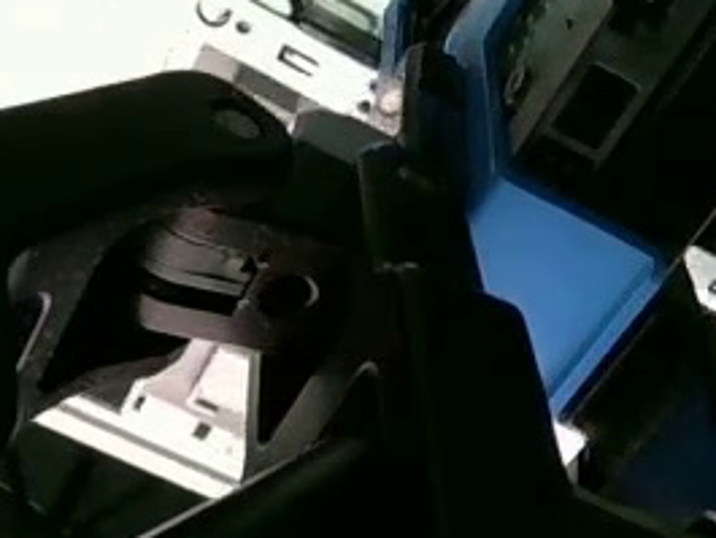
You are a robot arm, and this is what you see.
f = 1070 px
(1) What's the length of the vector from the surface at [376, 309] to the surface at [66, 512]?
A) 2.611 meters
B) 1.786 meters
Solution: B) 1.786 meters
(2) Checking: how far is the surface at [220, 433] from my camera right now?
A) 0.411 meters
B) 0.611 meters
C) 0.908 meters
Solution: B) 0.611 meters
(3) how far the surface at [684, 331] from the surface at [152, 155]
A) 0.011 meters
B) 0.020 meters
C) 0.067 meters
D) 0.037 meters
Solution: C) 0.067 meters
(4) Camera-to-surface at [66, 512] range?
A) 1.777 meters
B) 0.964 meters
C) 0.523 meters
Solution: A) 1.777 meters
(5) How far is the surface at [349, 141] away from the surface at [220, 433]?
A) 0.501 meters
B) 1.048 meters
C) 0.240 meters
D) 0.115 meters
Solution: A) 0.501 meters
(6) Which is farther away in this picture, the surface at [152, 155] or the surface at [684, 331]?
A) the surface at [684, 331]
B) the surface at [152, 155]
Solution: A) the surface at [684, 331]
(7) How far is the surface at [149, 452] from where the picture was taken?
A) 0.348 meters
B) 1.993 meters
C) 1.114 meters
D) 0.623 meters
Solution: D) 0.623 meters
